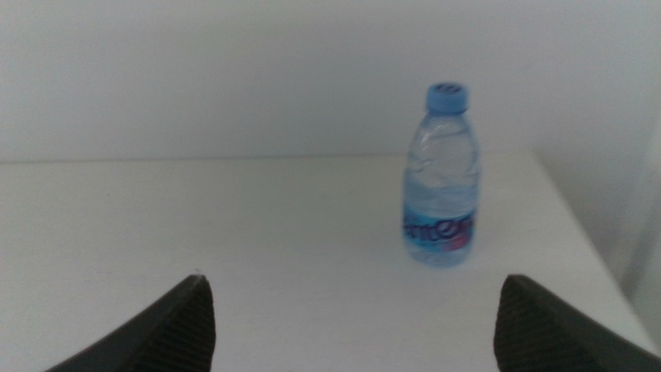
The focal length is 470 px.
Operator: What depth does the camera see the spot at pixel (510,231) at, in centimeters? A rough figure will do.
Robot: roughly 46 cm
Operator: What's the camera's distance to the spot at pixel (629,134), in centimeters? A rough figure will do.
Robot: roughly 57 cm
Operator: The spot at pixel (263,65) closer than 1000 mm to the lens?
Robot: yes
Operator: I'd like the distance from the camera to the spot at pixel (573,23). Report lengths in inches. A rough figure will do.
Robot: roughly 20 in
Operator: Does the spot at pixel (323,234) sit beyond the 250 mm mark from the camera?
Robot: yes
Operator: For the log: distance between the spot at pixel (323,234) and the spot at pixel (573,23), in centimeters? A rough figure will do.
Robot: roughly 35 cm
